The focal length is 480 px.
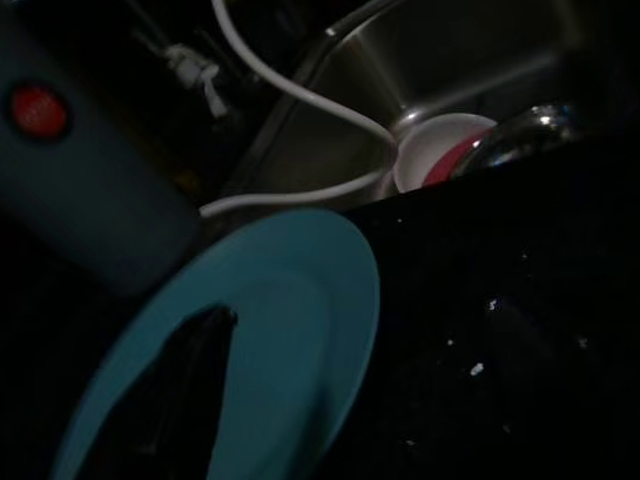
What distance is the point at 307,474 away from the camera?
159 mm

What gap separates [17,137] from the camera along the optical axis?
356 mm

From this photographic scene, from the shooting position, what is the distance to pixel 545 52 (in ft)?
2.098

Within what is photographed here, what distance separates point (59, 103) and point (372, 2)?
49.3 centimetres

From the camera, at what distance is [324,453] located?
16.0 centimetres

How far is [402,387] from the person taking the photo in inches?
6.37

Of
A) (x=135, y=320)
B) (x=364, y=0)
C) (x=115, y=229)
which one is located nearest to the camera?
(x=135, y=320)

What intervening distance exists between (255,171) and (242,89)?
0.186m

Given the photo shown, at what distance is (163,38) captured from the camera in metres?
0.558

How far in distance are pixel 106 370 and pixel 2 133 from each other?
0.196 metres

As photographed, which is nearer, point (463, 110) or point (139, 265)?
point (139, 265)

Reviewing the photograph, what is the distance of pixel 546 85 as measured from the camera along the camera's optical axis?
642 mm

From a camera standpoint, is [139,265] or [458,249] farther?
[139,265]

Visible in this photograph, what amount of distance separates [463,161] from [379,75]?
0.283 metres

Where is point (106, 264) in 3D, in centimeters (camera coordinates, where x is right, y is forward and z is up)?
(-18.1, 40.7, -2.1)

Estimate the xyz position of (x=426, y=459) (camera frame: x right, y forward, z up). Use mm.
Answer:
(31, 137, -63)

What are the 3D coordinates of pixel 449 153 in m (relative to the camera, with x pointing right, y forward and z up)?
(0.147, 0.542, 0.099)

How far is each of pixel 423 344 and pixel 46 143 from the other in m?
0.334

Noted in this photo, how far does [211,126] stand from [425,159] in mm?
270

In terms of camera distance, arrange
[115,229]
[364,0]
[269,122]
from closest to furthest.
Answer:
[115,229]
[269,122]
[364,0]

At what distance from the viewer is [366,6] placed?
704 mm

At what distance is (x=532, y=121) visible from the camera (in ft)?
1.562

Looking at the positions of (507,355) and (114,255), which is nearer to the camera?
(507,355)
